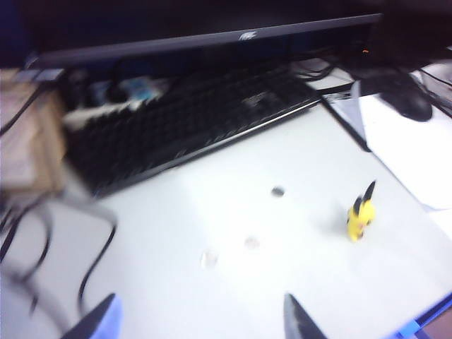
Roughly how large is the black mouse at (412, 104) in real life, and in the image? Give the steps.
Real span ≈ 8.4 cm
Opposite edges: (395, 90), (429, 118)
Span in pixels = √((429 − 395)² + (118 − 90)²) = 44 px
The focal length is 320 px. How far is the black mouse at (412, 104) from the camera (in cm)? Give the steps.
Distance from the camera = focal length × real span / span in pixels = 320 × 8.4 / 44 = 61.1 cm
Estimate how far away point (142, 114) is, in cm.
50.4
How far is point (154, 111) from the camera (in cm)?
50.9
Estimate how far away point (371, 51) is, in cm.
70.5
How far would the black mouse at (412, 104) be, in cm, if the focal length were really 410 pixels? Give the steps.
Distance from the camera = focal length × real span / span in pixels = 410 × 8.4 / 44 = 78.3 cm
